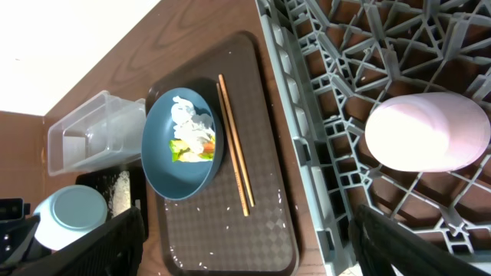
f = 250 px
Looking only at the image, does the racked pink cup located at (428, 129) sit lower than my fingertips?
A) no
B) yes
A)
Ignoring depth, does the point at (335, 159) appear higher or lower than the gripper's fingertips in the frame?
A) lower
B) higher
B)
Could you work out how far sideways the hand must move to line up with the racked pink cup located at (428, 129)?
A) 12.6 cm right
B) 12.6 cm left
A)
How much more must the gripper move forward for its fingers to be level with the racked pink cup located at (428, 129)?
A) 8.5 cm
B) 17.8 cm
A)
